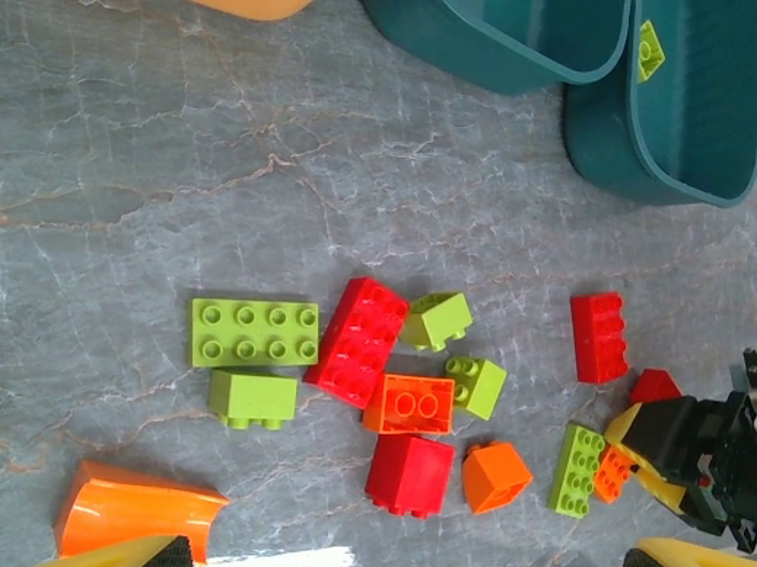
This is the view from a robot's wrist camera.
Input: Pushing it toward the image centre, which direction does the orange curved lego @ (113, 506) go: right or left?
Output: right
Input: If the orange curved lego @ (113, 506) tows the green brick @ (234, 334) behind it, which way is the pair heading in the image, left or right?
Output: left
Input: Someone who gets it right says the green brick @ (234, 334) is on which side of the gripper in the camera view, right or left?
Output: left
